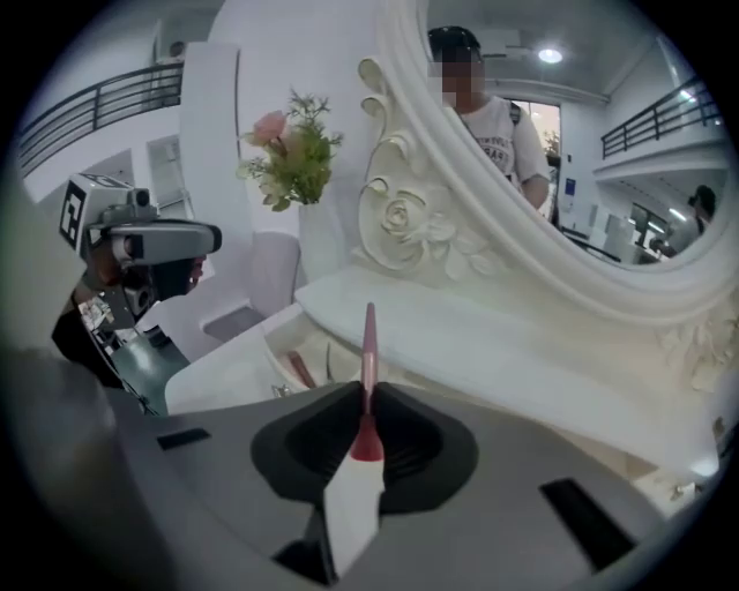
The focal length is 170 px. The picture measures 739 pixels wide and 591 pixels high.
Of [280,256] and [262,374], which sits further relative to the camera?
[280,256]

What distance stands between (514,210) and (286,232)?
0.568m

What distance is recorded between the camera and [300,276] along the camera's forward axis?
0.461 metres

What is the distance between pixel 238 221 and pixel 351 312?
79.7 cm

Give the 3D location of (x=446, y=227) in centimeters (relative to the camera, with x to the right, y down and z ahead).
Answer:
(8.9, -8.1, 19.0)

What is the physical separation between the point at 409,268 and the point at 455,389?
0.545ft

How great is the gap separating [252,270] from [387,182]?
778 mm

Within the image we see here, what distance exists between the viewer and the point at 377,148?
0.609ft

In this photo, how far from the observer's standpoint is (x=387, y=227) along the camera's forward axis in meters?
0.218

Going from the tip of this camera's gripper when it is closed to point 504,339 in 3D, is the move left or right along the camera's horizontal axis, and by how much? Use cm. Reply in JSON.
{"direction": "right", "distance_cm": 14.7}

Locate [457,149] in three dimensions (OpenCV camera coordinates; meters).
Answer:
(0.086, -0.145, 0.131)

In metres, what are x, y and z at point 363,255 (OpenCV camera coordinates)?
(-0.013, -0.070, 0.293)

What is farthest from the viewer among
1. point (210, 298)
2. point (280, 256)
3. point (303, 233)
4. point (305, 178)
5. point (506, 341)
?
point (210, 298)

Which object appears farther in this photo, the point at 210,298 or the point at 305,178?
the point at 210,298

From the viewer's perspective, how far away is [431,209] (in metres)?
0.188

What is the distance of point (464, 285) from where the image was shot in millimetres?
205

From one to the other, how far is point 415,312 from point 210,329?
93.9cm

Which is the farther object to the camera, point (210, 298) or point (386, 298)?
point (210, 298)

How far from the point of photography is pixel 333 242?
301 millimetres

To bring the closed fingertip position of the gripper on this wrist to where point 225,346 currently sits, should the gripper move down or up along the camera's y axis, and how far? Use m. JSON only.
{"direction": "down", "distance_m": 0.045}

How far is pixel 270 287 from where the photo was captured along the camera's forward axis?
611mm

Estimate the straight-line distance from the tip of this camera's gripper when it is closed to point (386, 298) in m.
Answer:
0.137

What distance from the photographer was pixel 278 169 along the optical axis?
19.4 cm

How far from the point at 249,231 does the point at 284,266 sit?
405 mm

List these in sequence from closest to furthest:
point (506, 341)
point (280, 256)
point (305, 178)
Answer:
point (506, 341) → point (305, 178) → point (280, 256)

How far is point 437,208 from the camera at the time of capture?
0.185m

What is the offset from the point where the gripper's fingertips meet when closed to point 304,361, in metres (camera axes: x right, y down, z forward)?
(-0.089, 0.042, 0.127)
